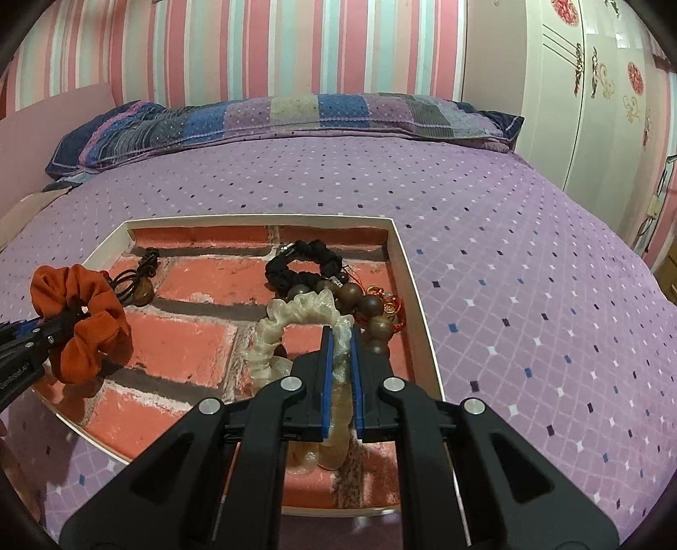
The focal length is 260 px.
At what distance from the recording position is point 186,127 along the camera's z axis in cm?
72.5

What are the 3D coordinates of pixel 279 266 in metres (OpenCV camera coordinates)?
(-0.050, -0.003, 0.221)

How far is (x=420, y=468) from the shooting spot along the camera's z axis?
0.042 meters

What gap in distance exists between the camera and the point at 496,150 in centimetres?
82.1

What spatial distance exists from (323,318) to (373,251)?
0.509 feet

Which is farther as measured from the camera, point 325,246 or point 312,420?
point 325,246

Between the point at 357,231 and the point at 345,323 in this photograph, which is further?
the point at 357,231

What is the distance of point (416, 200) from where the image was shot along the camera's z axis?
1.213 feet

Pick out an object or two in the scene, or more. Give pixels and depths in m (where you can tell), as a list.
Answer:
- small dark hair tie (142, 276)
- wooden bead bracelet (368, 304)
- cream scrunchie (296, 312): 0.125 m

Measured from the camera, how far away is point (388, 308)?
0.651 feet

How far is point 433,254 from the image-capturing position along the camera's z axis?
26.5 cm

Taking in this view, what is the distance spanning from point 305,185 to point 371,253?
0.660ft

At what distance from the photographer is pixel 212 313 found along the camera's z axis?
0.193 metres

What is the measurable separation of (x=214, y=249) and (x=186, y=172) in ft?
1.304

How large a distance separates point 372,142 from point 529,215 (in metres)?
0.494

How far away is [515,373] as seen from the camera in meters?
0.150

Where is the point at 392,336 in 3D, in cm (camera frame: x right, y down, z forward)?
(3.7, 4.5, 17.0)

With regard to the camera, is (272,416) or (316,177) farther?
(316,177)
